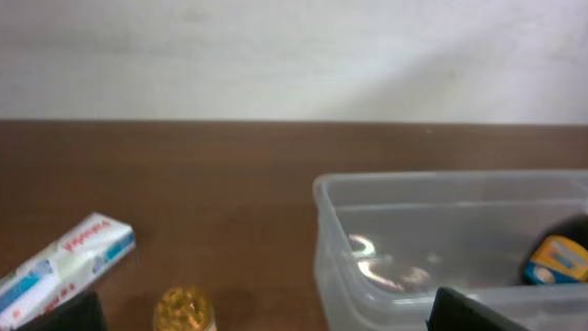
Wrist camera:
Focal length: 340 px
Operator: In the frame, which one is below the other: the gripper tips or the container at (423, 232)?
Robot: the gripper tips
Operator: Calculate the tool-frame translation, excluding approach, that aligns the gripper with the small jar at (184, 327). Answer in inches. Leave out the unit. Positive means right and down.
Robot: [-2.2, 4.2]
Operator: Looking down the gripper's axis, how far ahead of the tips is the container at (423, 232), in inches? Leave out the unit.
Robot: 8.4
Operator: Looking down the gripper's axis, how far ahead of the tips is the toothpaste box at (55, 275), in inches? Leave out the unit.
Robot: 5.5
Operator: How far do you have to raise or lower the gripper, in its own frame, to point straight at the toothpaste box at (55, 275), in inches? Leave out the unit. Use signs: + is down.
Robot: 4.3
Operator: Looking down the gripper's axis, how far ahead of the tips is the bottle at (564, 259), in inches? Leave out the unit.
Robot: 6.5
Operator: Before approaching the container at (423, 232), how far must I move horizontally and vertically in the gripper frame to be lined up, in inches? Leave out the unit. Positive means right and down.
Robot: [6.0, 4.6]
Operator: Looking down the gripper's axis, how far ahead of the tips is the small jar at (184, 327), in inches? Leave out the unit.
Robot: 3.4
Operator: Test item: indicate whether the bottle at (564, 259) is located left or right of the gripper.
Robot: right
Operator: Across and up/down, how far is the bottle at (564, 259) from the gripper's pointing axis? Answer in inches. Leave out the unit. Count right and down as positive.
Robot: [10.2, 4.5]
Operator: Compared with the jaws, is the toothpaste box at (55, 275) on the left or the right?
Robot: left
